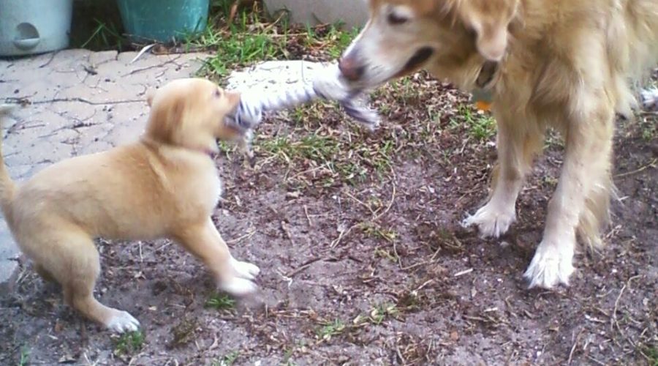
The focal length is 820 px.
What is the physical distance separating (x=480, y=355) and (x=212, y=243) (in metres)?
1.06

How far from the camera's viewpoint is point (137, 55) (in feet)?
16.4

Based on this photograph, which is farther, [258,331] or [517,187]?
[517,187]

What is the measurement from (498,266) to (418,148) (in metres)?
0.93

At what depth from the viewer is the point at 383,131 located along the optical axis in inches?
167

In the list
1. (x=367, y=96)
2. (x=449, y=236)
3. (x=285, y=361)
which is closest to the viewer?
(x=285, y=361)

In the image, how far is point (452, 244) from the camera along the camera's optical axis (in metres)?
3.50

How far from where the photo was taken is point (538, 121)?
3328 mm

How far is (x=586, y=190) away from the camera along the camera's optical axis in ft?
10.7

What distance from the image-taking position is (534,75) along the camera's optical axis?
3.12m

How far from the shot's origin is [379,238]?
3557mm

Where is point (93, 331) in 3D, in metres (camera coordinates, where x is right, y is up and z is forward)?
(-0.87, -0.55, 3.06)

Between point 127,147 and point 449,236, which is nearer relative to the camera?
point 127,147

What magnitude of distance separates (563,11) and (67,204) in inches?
73.7

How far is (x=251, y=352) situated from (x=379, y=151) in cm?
145

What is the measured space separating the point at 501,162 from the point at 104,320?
177 cm

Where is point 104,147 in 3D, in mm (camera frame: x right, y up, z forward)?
(-1117, 176, 4098)

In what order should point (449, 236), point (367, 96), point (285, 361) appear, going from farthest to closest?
point (367, 96) > point (449, 236) > point (285, 361)

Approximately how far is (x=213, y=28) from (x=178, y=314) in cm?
256

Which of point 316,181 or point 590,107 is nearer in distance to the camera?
point 590,107

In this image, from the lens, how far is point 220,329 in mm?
3084

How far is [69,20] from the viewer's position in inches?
210

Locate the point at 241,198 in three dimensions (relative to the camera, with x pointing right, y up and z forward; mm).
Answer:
(-405, -70, 3828)
